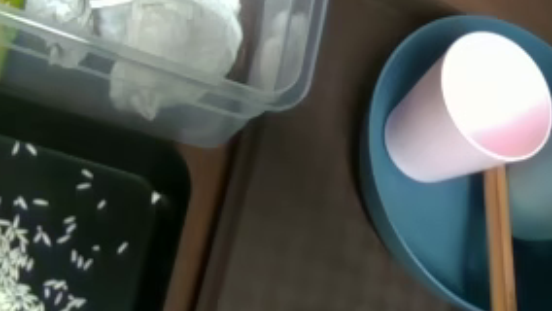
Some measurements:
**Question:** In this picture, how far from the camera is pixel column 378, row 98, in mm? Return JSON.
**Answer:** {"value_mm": 397}

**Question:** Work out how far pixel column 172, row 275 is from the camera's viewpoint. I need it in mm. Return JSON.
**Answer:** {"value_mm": 347}

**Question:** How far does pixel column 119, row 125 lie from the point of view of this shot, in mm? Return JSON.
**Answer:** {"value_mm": 352}

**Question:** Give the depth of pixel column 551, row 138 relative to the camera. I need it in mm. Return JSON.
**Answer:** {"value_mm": 379}

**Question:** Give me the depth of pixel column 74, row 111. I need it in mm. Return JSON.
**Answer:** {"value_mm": 351}

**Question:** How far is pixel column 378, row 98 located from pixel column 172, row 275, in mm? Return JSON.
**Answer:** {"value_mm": 165}

